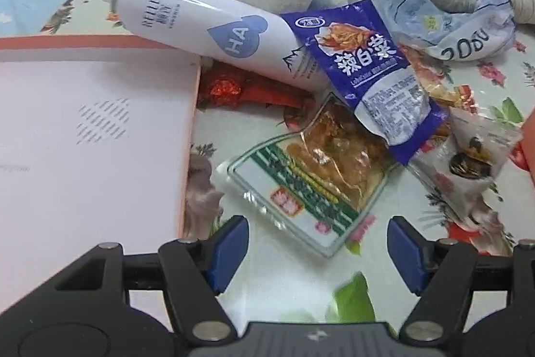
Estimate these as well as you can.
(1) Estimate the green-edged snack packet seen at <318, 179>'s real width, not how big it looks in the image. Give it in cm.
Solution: 10 centimetres
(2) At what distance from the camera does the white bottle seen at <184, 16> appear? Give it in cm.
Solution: 28 centimetres
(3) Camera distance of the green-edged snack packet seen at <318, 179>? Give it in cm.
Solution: 29 centimetres
